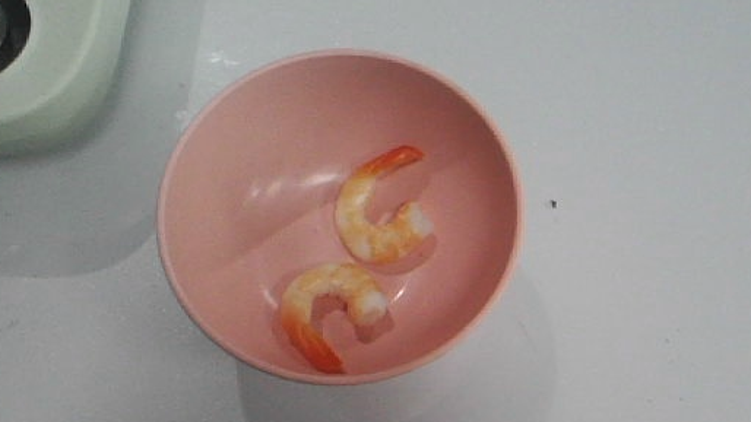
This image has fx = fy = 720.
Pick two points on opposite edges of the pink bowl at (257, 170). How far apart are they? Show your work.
Real span: about 13.2 cm
Edge pixels: (158, 217), (520, 217)
Apparent span = 520 - 158 = 362 px
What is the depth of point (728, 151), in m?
0.341
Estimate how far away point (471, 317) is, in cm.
25.4
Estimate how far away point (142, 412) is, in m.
0.302
